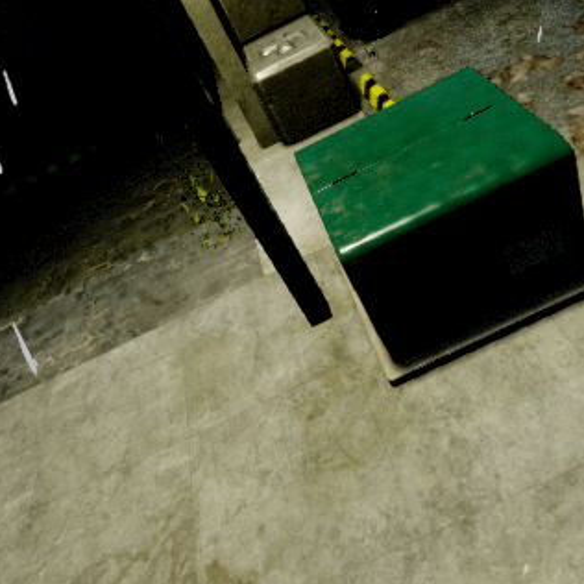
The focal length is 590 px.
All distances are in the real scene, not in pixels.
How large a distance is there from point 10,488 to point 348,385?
2.67 meters

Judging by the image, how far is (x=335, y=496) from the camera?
347cm

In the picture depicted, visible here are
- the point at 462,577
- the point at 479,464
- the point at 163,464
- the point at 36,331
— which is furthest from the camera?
the point at 36,331

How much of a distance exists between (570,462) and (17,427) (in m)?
4.18

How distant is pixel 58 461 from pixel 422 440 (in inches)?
109

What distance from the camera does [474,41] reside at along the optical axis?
6573 millimetres

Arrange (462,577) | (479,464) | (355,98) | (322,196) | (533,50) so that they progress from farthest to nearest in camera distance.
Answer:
(355,98) → (533,50) → (322,196) → (479,464) → (462,577)

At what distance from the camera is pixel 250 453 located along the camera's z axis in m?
3.91

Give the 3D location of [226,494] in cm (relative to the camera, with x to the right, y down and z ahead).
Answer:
(-39, 122, 379)

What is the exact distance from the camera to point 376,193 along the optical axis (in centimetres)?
335

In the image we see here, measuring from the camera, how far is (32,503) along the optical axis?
4437mm

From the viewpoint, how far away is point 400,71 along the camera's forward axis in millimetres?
6816

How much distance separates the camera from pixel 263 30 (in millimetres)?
6845

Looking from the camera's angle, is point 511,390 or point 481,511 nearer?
point 481,511

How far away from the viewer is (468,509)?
3109 mm

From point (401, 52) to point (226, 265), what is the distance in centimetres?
349

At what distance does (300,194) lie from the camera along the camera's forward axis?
6.09 metres

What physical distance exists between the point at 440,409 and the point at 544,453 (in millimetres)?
622

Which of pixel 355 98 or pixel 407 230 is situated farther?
pixel 355 98

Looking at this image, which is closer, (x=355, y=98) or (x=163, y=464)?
(x=163, y=464)

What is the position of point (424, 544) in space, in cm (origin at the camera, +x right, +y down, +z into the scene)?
(67, 125, 309)

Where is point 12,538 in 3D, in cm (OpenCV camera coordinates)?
(-189, 165, 430)

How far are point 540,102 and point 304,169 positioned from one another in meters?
2.84
